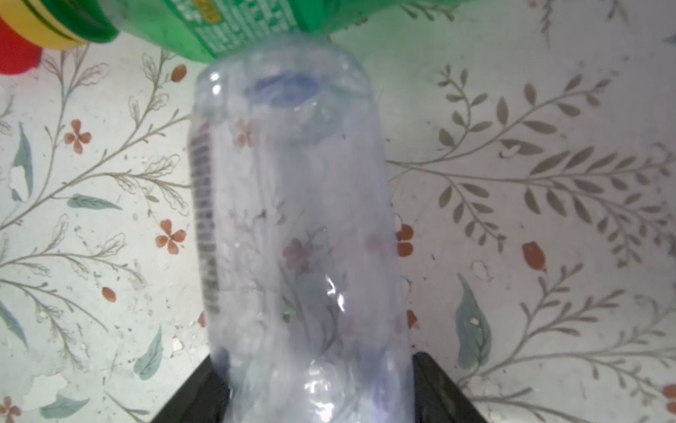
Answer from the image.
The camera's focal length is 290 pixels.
<question>Find the depth of pixel (453, 351). (Unit: millimeters) Just the number.</question>
<answer>111</answer>
<question>Give me the range from the camera to pixel (379, 154). (Unit: millimeters) Just the number.</question>
<answer>106</answer>
<question>I'm trying to figure out if pixel (604, 316) or pixel (63, 274) is closer to the camera. Which?</question>
<answer>pixel (604, 316)</answer>
